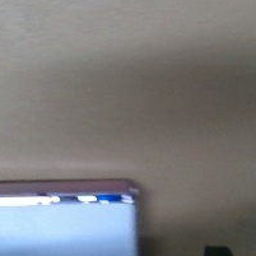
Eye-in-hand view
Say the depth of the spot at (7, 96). Approximately 0.166 meters.
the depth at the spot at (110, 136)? Approximately 0.168 meters.
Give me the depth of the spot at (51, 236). Approximately 0.158 meters.
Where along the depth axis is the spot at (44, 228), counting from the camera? Approximately 0.157 meters.
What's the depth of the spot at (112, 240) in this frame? Approximately 0.158 meters.
